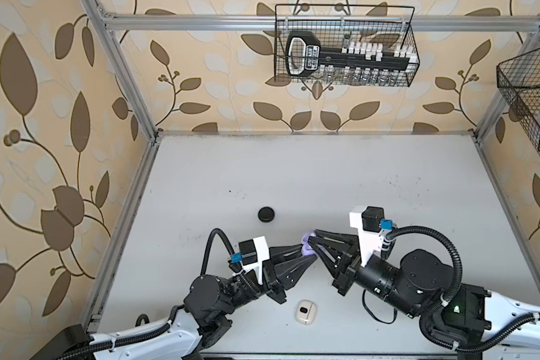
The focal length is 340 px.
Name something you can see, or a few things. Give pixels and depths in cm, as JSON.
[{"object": "black round earbud case", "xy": [266, 214], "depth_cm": 101.0}, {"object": "black tool in basket", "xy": [304, 56], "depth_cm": 85.2}, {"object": "beige earbud case", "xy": [306, 312], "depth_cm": 81.8}]
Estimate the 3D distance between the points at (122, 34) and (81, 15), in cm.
11.3
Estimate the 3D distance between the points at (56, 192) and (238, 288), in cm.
50.6
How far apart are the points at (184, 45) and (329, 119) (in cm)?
52.4
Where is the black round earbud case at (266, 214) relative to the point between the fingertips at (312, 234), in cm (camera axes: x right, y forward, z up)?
-11.4, 40.1, -1.8
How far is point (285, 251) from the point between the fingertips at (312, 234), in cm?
6.4
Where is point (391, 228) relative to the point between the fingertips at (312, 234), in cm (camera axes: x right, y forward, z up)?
11.3, -9.6, 2.6
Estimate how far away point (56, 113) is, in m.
0.787
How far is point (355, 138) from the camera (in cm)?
121.1
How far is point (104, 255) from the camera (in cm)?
99.0
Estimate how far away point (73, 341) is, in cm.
46.1
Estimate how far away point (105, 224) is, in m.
0.991
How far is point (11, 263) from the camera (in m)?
0.668
